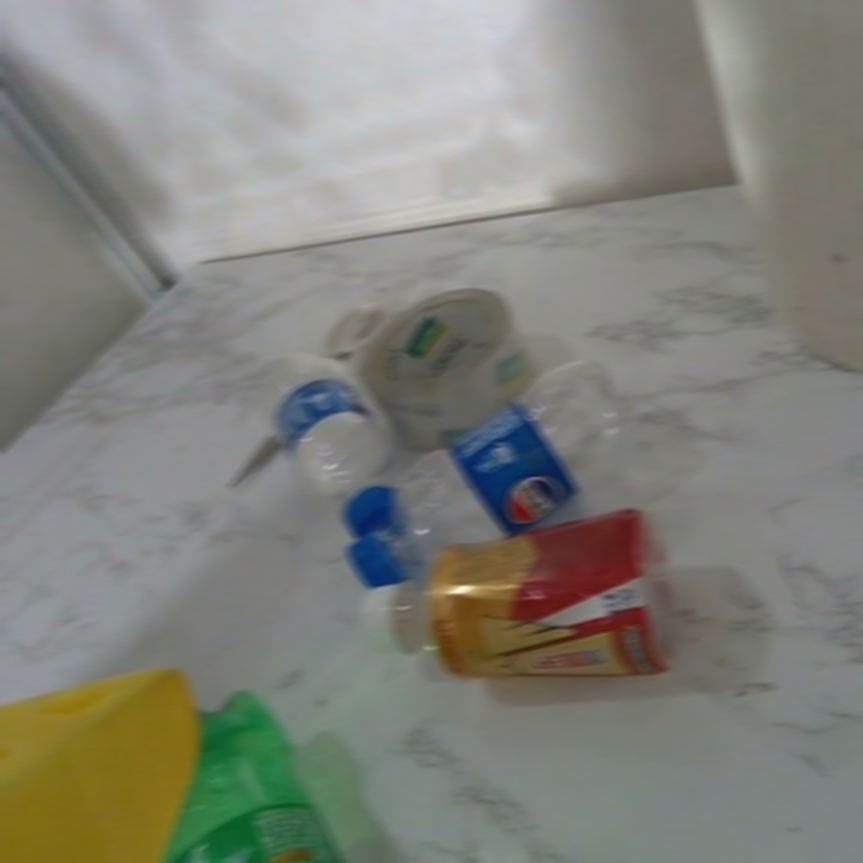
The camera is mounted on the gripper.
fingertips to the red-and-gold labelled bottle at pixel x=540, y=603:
7.0 inches
